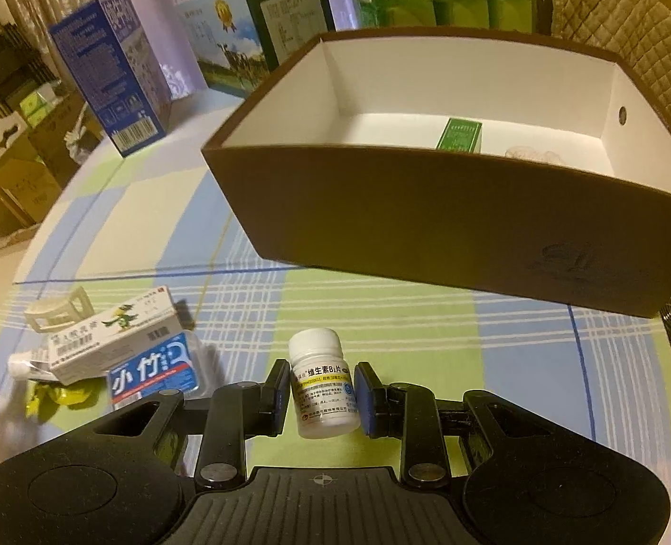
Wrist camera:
Q: how far away is pixel (204, 13) from the camera in this shot
Reply in plain English.
A: Around 41.4 cm.
Q: i need the depth for pixel (343, 273)
Reply in plain English.
A: Looks like 28.1 cm.
Q: Please compare pixel (462, 411) and pixel (568, 311) and say which is nearer to the camera. Reply in plain English.
A: Should be pixel (462, 411).
Q: Q: distance between pixel (343, 273) and pixel (303, 316)? Reply in plain English.
A: They're about 4.7 cm apart.
